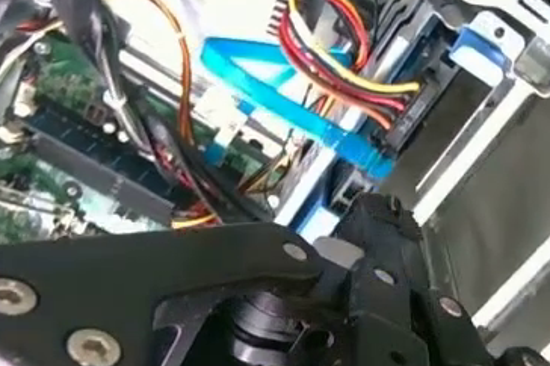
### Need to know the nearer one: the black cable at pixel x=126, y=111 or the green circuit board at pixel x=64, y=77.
The black cable.

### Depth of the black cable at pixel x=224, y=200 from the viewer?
About 11.6 inches.

